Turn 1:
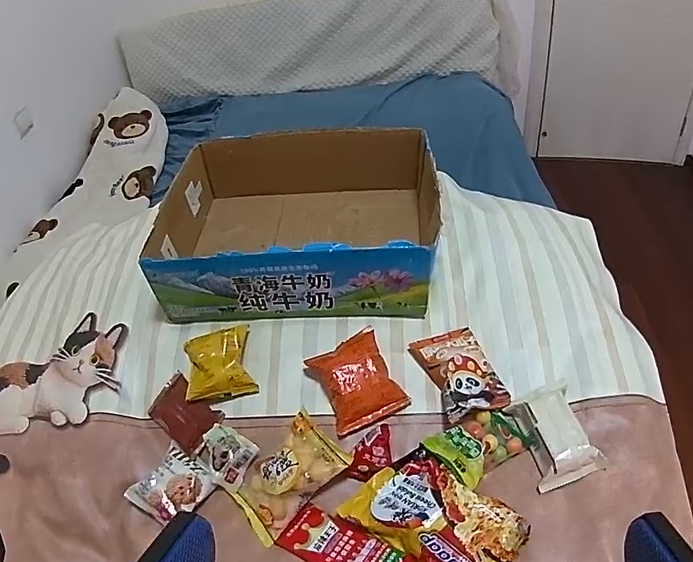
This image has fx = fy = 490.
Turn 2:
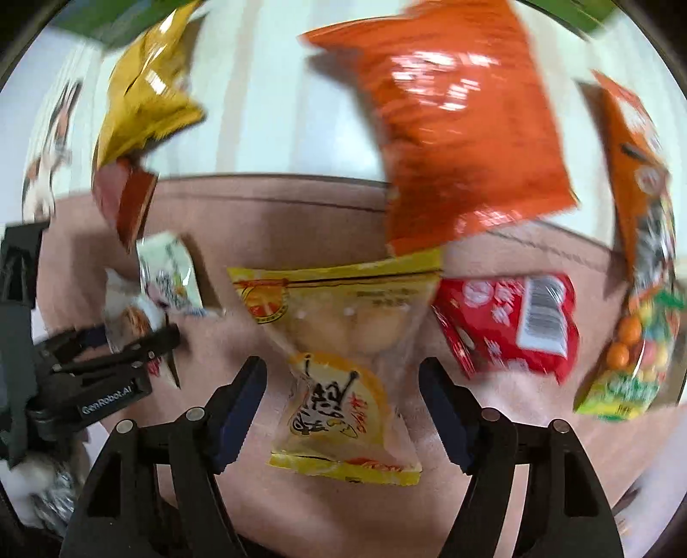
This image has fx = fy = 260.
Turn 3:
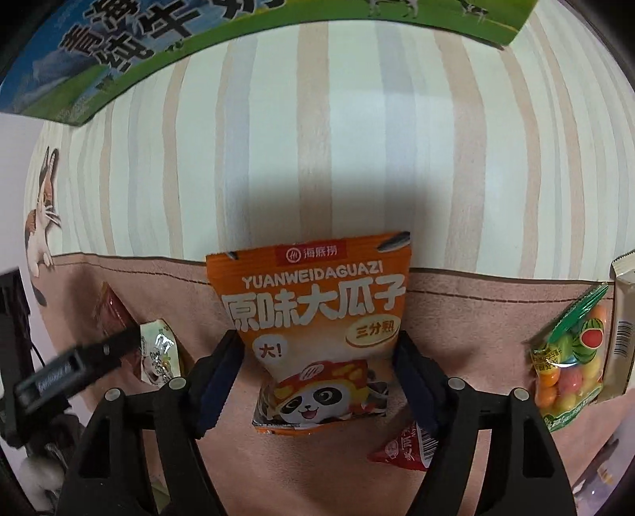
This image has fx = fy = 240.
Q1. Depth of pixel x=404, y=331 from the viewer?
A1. 104 mm

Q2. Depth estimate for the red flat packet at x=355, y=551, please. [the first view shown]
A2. 436 mm

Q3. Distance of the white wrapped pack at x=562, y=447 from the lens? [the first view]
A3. 457 mm

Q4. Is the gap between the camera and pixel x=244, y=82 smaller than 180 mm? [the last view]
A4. yes

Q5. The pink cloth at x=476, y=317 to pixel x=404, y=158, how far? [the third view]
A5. 76 mm

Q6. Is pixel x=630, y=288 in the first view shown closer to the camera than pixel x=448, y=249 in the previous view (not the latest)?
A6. no

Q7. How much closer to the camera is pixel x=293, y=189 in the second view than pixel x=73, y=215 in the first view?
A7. 1314 mm

